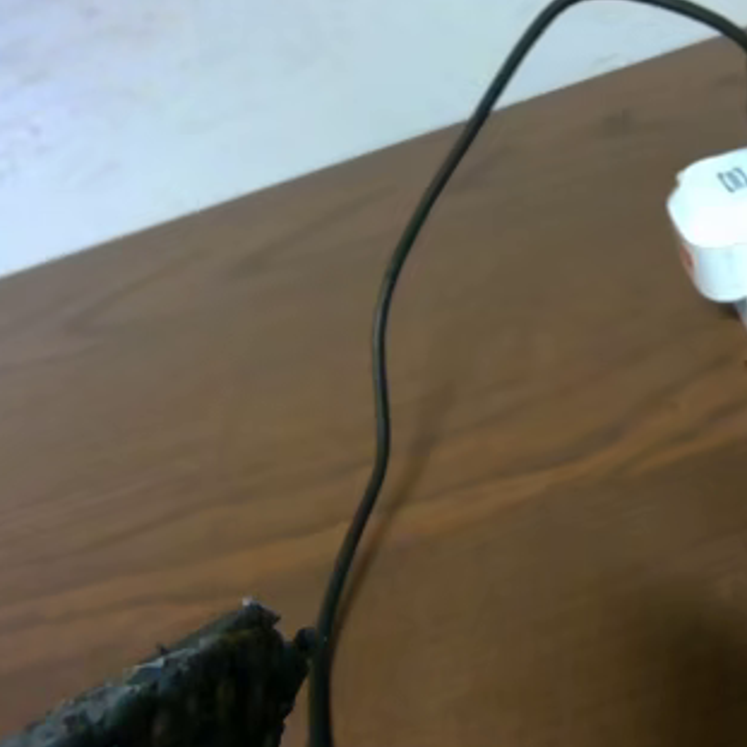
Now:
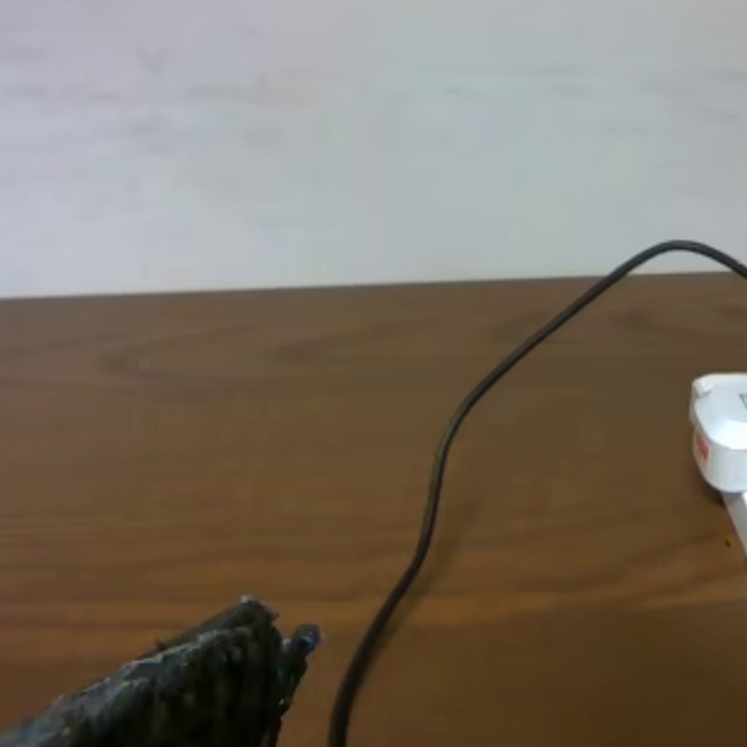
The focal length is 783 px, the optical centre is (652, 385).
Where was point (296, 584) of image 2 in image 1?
[269, 525]
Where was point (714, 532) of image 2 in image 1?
[730, 352]
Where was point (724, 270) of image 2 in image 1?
[715, 34]
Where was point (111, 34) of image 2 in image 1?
out of view
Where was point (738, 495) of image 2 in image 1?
[744, 302]
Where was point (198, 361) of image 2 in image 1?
[158, 301]
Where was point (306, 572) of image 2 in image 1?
[278, 509]
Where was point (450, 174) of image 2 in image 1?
[359, 9]
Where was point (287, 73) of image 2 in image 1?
out of view
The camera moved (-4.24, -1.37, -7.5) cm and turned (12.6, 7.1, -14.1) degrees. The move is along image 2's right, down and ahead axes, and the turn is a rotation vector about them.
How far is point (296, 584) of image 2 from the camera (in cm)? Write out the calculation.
Same point in image 1: (269, 525)
Lens distortion: small
With the camera's turn undone = (269, 525) rotated by (-12.6, -7.1, 14.1) degrees = (66, 603)
Disparity in x = 66 - 296 = -230 px
Pixels from centre = 66 - 652 = -586 px
Depth = (focal length * move right - pixels from centre * move ahead) / disparity = (783 * (-4.24) - (-586) * (-7.5)) / (-230) = (-3319.92 - 4395) / (-230) = -7714.92 / (-230) = 33.5 cm
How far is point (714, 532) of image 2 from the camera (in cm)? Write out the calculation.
Same point in image 1: (730, 352)
Lens distortion: small
With the camera's turn undone = (730, 352) rotated by (-12.6, -7.1, 14.1) degrees = (618, 532)
Disparity in x = 618 - 714 = -96 px
Pixels from centre = 618 - 652 = -34 px
Depth = (focal length * move right - pixels from centre * move ahead) / disparity = (783 * (-4.24) - (-34) * (-7.5)) / (-96) = (-3319.92 - 255) / (-96) = -3574.92 / (-96) = 37.2 cm
